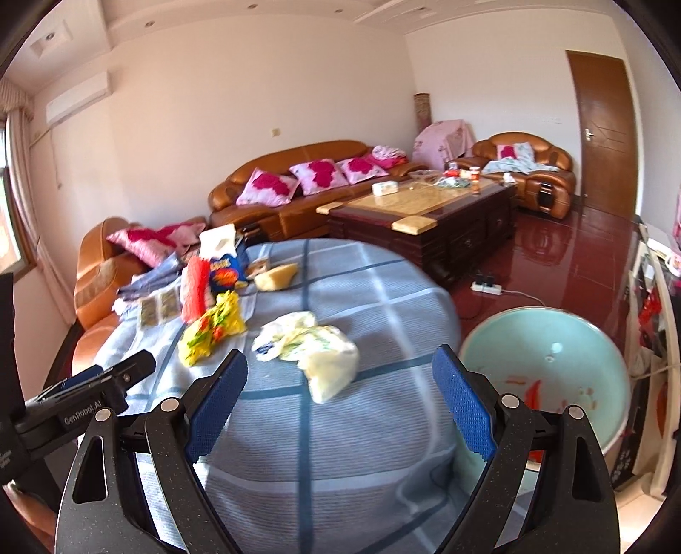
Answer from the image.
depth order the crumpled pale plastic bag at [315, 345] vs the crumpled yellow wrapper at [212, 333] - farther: The crumpled yellow wrapper.
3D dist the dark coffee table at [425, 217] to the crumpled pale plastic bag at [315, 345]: 100.9 cm.
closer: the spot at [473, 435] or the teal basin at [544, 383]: The spot at [473, 435].
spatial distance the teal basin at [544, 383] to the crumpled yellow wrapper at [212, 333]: 48.3 cm.
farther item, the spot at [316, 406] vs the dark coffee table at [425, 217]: The dark coffee table at [425, 217].
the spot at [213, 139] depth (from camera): 227.7 cm.
